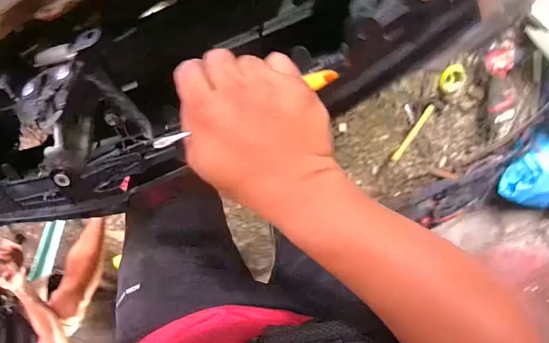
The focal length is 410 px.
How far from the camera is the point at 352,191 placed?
31.0 cm

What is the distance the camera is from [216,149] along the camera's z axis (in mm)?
290

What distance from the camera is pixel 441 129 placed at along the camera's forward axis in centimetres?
134.4

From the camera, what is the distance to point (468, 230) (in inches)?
63.46

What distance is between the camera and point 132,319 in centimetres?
52.3

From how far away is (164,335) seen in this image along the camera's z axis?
1.583 ft

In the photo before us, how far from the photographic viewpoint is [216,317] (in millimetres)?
478
